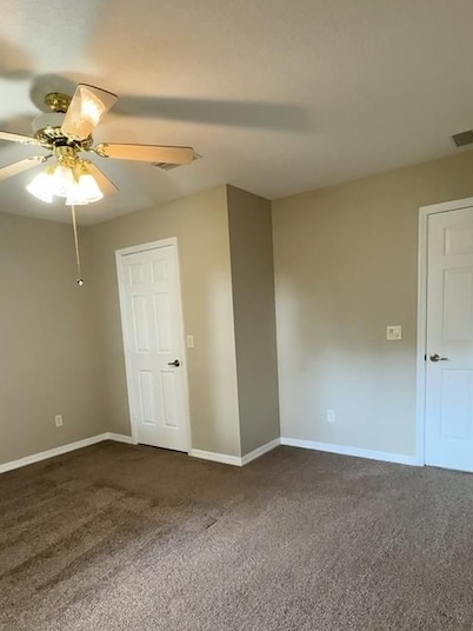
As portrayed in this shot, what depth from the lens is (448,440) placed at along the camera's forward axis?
3.36m

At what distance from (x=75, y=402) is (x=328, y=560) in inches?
132

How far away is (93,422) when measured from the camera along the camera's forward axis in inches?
186

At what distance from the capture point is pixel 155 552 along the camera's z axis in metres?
2.32

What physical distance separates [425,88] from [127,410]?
12.7 feet

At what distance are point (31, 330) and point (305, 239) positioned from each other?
9.32 ft

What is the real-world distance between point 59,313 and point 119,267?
2.65 ft

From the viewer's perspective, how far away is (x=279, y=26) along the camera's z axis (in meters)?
1.90

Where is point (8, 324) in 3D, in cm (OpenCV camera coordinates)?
(-220, 11, 406)

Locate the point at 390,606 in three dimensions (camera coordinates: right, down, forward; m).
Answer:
(0.71, 1.35, 1.79)

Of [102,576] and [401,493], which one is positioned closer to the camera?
[102,576]

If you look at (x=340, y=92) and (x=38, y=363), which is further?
(x=38, y=363)

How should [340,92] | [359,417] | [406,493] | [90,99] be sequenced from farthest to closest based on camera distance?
[359,417]
[406,493]
[340,92]
[90,99]

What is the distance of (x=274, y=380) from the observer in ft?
13.9

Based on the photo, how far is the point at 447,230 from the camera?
11.2 ft

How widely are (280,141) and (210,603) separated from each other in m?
2.76

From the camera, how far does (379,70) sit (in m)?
2.24

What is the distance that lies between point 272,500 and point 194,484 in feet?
2.37

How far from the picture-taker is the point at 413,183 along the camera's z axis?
356 centimetres

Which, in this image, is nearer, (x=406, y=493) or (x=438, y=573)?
(x=438, y=573)

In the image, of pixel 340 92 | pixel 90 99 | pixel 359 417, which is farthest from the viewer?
pixel 359 417

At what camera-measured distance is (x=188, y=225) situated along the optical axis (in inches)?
158

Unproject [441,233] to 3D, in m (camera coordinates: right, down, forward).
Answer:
(1.57, -0.59, 3.43)
